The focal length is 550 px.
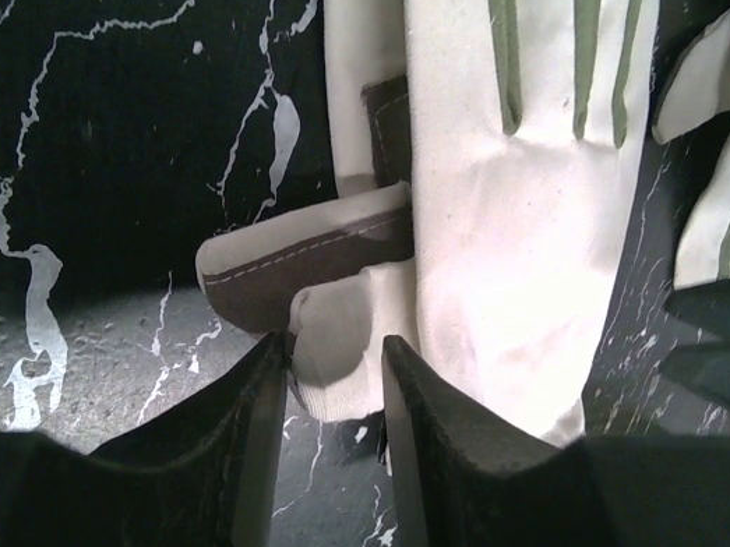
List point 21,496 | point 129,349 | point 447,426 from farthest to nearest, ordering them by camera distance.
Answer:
point 129,349 → point 447,426 → point 21,496

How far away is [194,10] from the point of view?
0.13 m

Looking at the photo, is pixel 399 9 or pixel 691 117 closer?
pixel 399 9

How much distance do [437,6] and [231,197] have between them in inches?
2.84

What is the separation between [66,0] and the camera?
111mm

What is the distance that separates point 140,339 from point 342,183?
2.91 inches

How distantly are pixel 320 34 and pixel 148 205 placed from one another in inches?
2.59

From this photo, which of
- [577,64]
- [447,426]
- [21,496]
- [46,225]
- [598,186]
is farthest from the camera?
[598,186]

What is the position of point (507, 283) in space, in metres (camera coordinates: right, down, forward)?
(0.047, 0.004, 0.185)

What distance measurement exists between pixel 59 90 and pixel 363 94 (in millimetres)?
79

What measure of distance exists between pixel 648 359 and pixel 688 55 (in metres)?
0.20

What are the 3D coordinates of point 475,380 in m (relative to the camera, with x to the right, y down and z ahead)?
(0.039, 0.038, 0.198)

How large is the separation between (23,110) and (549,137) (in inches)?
5.66

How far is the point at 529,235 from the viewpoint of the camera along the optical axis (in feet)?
0.59

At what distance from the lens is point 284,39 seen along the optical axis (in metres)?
0.14

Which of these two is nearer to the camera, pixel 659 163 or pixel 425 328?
pixel 425 328

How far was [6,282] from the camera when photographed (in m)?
0.12

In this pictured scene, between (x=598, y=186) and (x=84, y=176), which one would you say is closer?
(x=84, y=176)

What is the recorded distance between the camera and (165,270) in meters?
0.14

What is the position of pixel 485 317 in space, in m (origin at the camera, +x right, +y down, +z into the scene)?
(0.040, 0.015, 0.187)

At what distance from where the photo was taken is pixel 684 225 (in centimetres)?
33.2

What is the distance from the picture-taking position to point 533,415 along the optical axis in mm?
246

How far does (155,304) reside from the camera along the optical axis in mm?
147
